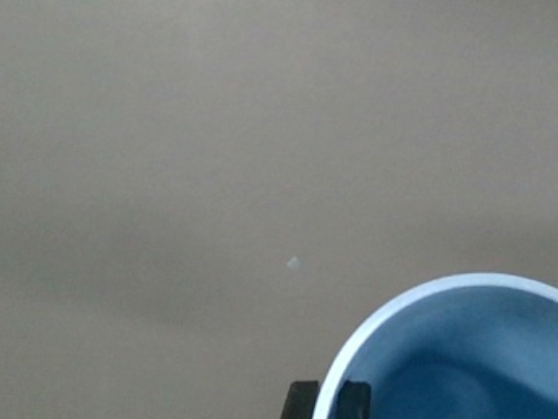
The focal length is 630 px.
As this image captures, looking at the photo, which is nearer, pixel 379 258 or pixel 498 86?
pixel 498 86

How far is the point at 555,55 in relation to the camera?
0.415 meters

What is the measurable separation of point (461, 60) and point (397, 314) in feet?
1.059

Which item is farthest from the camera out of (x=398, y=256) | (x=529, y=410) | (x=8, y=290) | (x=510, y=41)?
(x=8, y=290)

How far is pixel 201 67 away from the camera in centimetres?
46.5

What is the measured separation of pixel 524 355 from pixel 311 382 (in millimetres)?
63

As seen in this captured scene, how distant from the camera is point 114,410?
0.538 metres

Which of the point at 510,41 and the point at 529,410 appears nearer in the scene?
the point at 529,410

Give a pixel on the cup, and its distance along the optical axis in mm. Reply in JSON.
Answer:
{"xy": [529, 413], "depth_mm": 183}

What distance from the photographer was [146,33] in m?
0.467

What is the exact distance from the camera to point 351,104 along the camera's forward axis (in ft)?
1.475

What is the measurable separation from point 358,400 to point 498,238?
1.100 feet

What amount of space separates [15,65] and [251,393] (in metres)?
0.307

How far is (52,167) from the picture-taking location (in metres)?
0.502

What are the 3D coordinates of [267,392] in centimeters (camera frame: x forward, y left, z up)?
(51.0, 0.8, -14.7)

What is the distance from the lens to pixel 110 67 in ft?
1.566

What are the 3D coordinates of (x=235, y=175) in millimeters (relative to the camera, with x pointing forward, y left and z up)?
(477, 31, 25)

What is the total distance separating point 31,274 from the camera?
20.66 inches
